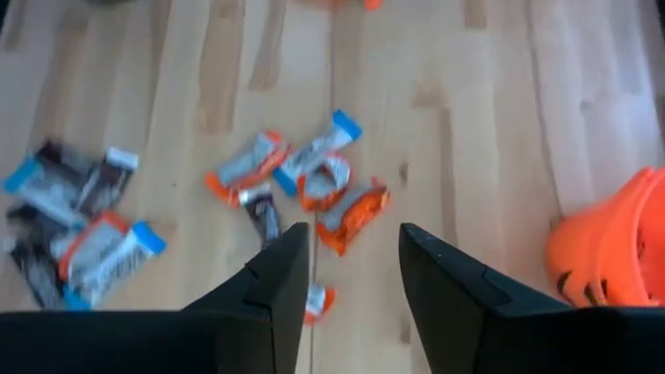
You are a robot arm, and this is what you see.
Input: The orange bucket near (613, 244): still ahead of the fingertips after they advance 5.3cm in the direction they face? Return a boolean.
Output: True
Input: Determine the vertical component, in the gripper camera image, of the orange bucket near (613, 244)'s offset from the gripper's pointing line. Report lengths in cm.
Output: 5.3 down
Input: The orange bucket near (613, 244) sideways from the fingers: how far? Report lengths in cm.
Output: 16.8 right
